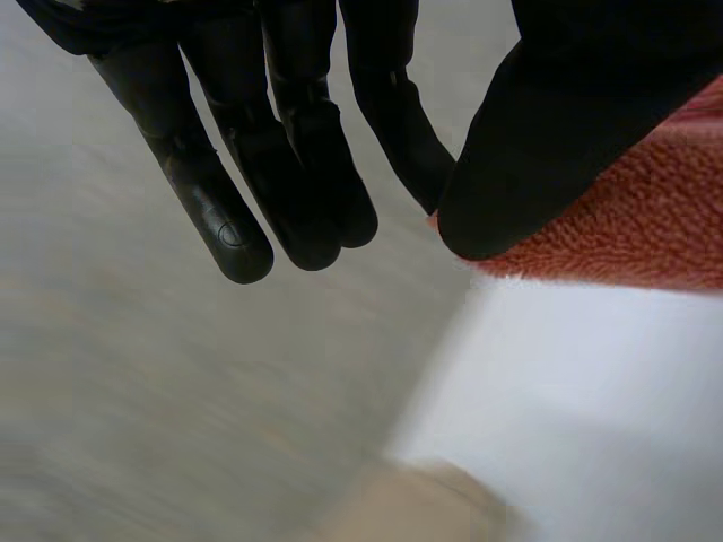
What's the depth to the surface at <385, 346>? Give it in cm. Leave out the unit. 58.5
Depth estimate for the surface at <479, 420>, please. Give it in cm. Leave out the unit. 48.4
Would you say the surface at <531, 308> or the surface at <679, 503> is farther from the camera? surface at <531, 308>
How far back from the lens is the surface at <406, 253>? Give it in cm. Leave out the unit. 60.2
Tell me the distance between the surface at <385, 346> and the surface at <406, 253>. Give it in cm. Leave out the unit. 12.7
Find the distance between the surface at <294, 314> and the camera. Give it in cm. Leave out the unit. 56.0
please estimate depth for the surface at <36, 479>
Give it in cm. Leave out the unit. 48.1
